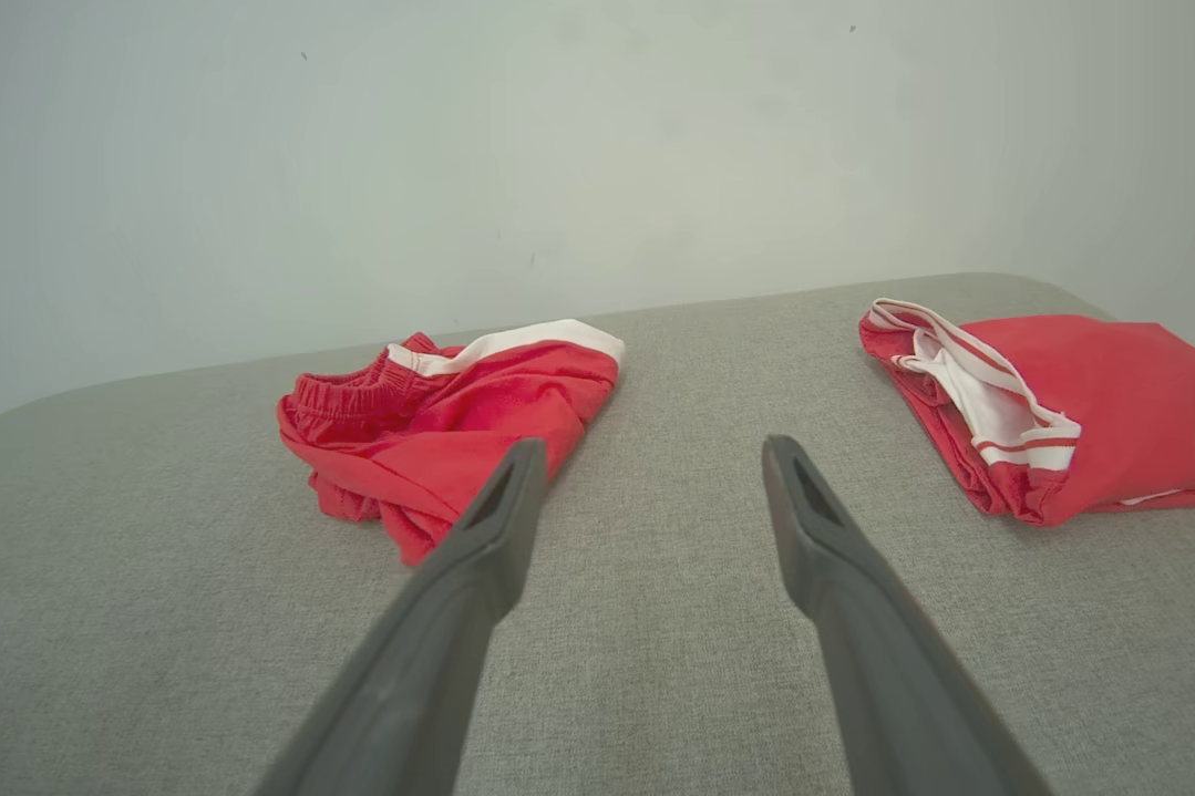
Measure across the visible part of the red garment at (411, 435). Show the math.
Real size ≈ 17.6 cm
Endpoints: (317, 496), (585, 324)
Size in the image = √((585 − 317)² + (496 − 324)²) = 318 px
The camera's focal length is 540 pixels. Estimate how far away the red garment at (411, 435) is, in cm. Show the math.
Depth = focal length × real size / size in the image = 540 × 17.6 / 318 = 29.9 cm
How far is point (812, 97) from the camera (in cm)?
56.1
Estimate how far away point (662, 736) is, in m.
0.189
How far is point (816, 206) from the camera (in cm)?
62.1
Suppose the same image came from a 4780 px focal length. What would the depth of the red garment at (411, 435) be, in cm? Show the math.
Depth = focal length × real size / size in the image = 4780 × 17.6 / 318 = 264.6 cm
